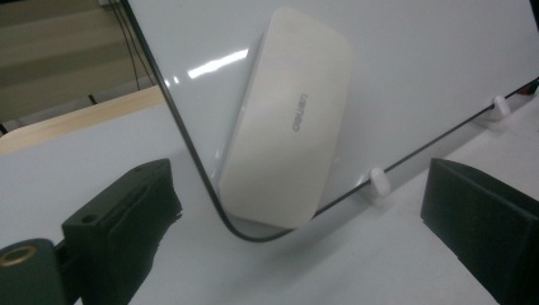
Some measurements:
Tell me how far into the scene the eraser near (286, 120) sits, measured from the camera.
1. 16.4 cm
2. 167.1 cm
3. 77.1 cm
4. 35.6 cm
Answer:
1
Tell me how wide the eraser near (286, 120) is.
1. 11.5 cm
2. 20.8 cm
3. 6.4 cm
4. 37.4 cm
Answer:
3
